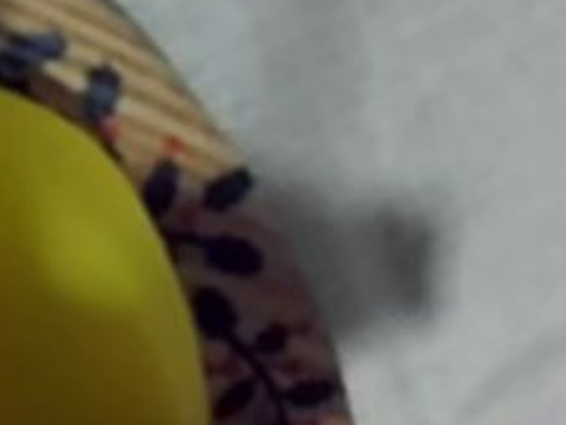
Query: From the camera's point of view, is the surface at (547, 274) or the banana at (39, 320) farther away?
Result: The surface at (547, 274).
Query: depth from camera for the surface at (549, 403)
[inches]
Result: Around 7.5 in.
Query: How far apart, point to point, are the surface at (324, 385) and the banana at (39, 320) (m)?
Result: Around 0.059 m.
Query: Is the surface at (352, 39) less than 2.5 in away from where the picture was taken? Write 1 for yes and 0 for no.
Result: 0
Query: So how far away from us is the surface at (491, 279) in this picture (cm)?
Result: Around 17.3 cm.
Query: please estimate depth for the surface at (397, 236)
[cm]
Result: Around 16.1 cm.
